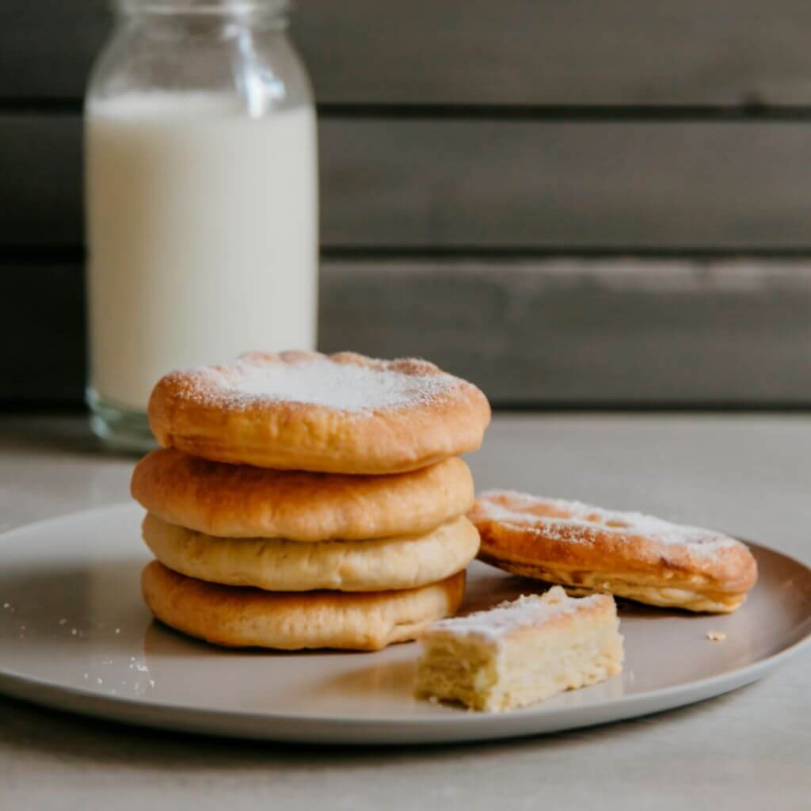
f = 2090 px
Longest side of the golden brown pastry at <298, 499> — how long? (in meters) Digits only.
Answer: 0.099
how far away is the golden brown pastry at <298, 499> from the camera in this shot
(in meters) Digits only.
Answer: 0.604
